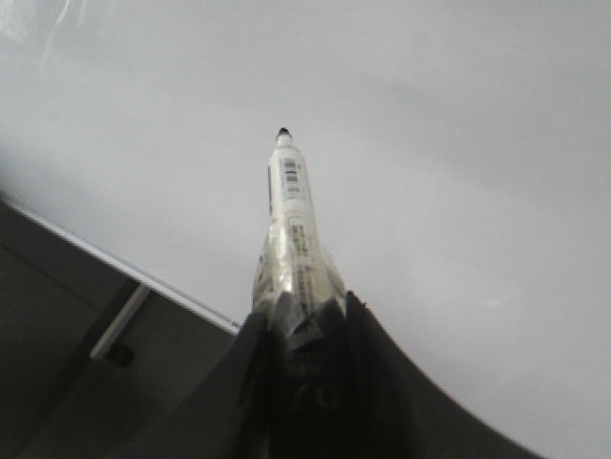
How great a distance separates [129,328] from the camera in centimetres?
129.4

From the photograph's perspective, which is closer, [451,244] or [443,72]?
[443,72]

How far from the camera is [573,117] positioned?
0.258 metres

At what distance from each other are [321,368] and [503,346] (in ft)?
0.955

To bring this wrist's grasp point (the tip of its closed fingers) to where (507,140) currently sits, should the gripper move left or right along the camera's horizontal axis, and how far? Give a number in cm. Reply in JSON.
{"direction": "right", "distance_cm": 11.8}

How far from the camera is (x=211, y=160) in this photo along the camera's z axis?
416mm

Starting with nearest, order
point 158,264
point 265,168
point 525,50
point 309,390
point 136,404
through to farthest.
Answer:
1. point 309,390
2. point 525,50
3. point 265,168
4. point 158,264
5. point 136,404

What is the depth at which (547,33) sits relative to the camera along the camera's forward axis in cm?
25.6

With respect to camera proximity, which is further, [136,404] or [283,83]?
[136,404]

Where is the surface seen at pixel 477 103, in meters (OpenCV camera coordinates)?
(0.104, -0.068, 0.281)

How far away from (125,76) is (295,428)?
16.71 inches

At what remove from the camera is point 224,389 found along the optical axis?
8.0 cm

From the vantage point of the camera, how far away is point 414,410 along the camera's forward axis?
0.234ft

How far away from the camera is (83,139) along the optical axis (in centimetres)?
50.8

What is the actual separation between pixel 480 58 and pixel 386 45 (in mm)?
58

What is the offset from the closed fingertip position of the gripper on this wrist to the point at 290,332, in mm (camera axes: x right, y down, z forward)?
(-6, -8, -17)

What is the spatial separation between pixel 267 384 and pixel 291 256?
0.185 feet

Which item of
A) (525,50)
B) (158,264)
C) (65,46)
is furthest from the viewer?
(158,264)

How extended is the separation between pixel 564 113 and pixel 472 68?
0.057 meters

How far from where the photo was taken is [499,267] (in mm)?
314

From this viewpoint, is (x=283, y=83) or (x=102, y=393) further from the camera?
(x=102, y=393)

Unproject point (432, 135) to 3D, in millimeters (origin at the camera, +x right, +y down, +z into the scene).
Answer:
(83, -53, 302)

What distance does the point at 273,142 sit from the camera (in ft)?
1.214

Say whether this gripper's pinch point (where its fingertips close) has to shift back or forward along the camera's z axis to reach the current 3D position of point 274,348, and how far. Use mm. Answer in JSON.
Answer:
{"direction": "back", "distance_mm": 20}

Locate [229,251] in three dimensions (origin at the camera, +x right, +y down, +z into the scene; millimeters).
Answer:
(-71, 33, 459)

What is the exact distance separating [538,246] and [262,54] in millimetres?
228

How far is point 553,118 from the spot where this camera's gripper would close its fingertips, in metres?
0.219
